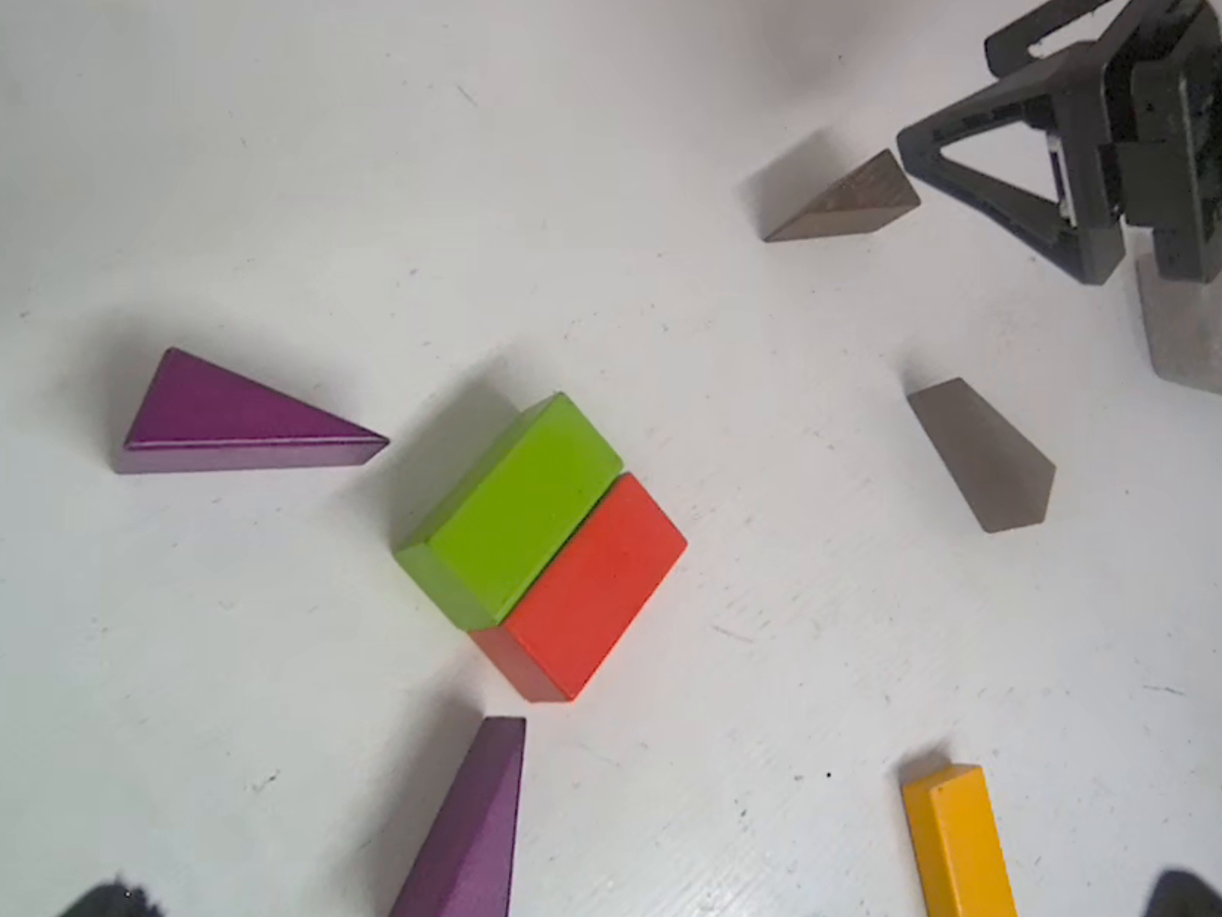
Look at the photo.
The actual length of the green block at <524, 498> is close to 6.4 centimeters.
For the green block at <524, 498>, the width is 3.2 centimeters.
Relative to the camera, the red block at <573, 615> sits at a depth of 27.9 centimeters.
